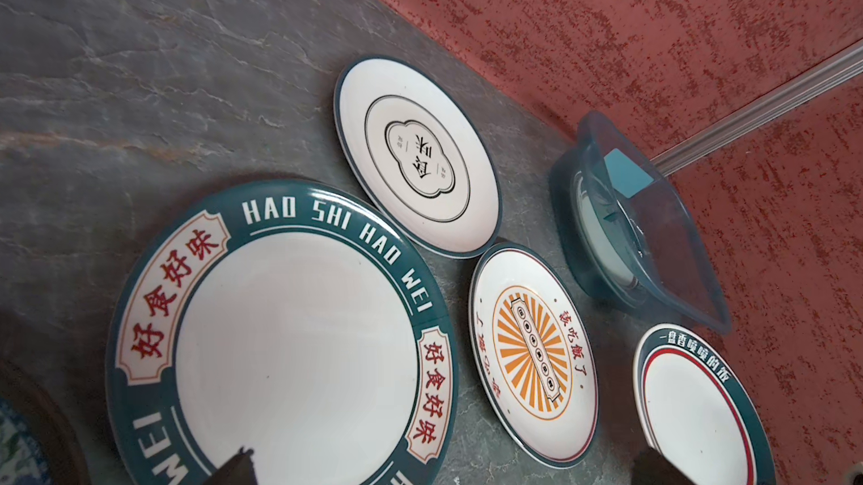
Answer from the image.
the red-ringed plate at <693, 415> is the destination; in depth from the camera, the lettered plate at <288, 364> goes farther
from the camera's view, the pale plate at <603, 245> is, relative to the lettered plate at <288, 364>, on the right.
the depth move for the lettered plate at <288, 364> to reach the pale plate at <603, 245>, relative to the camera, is farther
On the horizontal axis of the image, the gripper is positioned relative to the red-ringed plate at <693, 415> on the left.
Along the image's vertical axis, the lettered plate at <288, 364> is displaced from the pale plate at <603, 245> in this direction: down.
